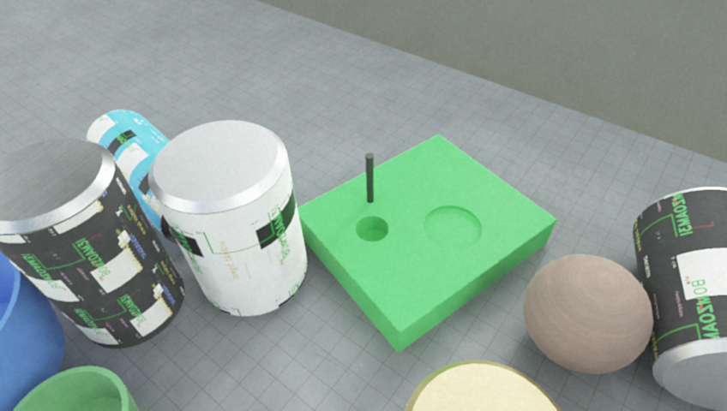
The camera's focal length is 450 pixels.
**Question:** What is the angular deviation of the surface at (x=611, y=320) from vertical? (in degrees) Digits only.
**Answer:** 53

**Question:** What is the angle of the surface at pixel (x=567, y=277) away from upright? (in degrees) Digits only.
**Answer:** 56

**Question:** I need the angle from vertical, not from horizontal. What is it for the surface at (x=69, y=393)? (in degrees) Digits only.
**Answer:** 7

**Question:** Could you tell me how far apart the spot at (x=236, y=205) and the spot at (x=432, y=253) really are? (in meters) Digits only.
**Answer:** 0.136

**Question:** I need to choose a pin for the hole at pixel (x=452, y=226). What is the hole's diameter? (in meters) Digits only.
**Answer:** 0.041

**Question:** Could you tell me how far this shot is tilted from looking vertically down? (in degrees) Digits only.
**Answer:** 43

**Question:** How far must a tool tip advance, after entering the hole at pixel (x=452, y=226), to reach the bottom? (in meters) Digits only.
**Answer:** 0.003

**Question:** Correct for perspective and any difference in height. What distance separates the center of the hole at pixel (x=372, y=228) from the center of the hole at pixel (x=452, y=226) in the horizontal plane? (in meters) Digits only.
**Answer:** 0.056

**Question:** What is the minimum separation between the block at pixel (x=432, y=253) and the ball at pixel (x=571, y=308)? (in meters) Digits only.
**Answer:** 0.024

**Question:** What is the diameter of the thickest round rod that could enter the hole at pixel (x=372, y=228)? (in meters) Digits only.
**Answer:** 0.024

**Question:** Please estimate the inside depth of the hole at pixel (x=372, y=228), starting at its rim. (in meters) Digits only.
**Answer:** 0.014

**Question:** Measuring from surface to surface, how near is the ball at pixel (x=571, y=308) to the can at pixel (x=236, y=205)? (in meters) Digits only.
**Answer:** 0.141

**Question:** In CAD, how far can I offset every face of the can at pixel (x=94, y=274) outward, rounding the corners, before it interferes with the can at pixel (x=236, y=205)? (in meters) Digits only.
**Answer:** 0.012

